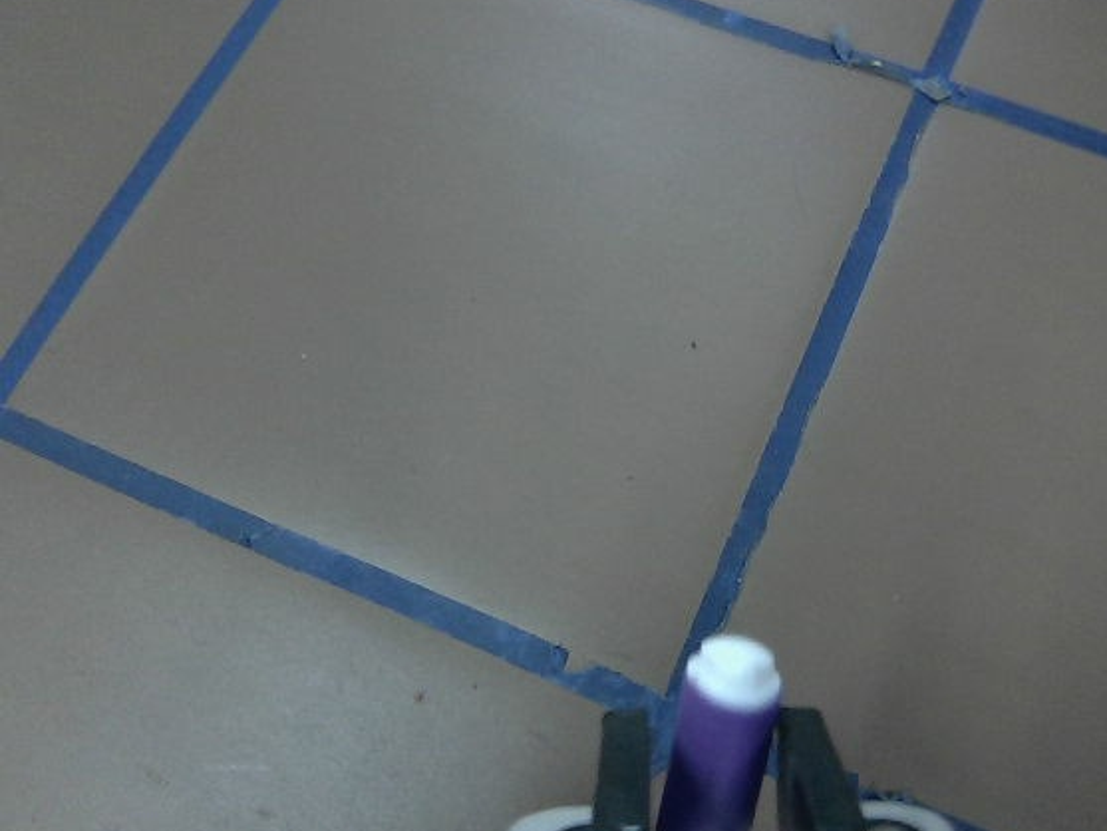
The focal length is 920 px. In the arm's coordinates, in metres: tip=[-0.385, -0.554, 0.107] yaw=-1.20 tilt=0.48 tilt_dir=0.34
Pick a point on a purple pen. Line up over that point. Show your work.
Purple pen: at (730, 690)
Spot straight below the gripper: (712, 765)
Offset right in the image: about 0.002 m
Offset up in the image: about 0.011 m
Image right, in the arm's axes = (cos(yaw), sin(yaw)) = (cos(-1.20), sin(-1.20)) = (0.362, -0.932)
Image up, in the arm's axes = (-sin(yaw), cos(yaw)) = (0.932, 0.362)
Move = offset right * image right + offset up * image up = 0.002 * (0.362, -0.932) + 0.011 * (0.932, 0.362) = (0.011, 0.002) m
New position = tip + move = (-0.385, -0.554) + (0.011, 0.002) = (-0.374, -0.552) m
Distance to move = sqrt(0.011^2 + 0.002^2) = 0.011 m
Already lined up (within 0.02 m)? 0.011 < 0.02, so yes
